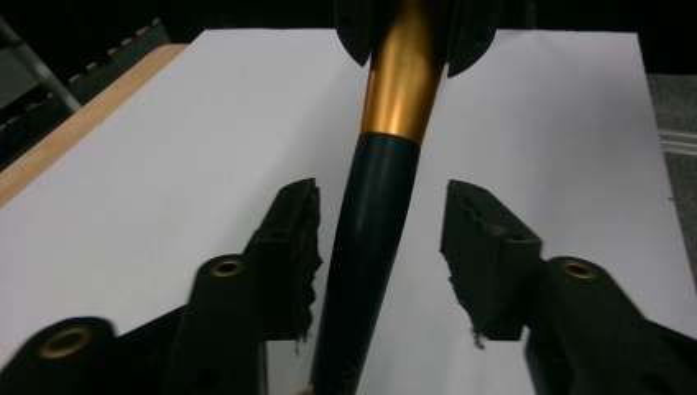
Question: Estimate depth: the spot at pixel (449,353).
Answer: The depth at the spot at pixel (449,353) is 17.9 cm.

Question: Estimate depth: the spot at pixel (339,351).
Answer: The depth at the spot at pixel (339,351) is 9.9 cm.

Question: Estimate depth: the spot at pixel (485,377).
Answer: The depth at the spot at pixel (485,377) is 16.9 cm.

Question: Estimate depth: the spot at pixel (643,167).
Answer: The depth at the spot at pixel (643,167) is 23.2 cm.

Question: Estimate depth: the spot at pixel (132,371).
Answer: The depth at the spot at pixel (132,371) is 6.2 cm.

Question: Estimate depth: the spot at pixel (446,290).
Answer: The depth at the spot at pixel (446,290) is 20.0 cm.

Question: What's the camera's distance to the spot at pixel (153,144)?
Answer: The spot at pixel (153,144) is at a depth of 33.7 cm.

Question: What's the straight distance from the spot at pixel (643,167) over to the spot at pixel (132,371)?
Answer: A string stretched from the spot at pixel (643,167) to the spot at pixel (132,371) would measure 29.1 cm.

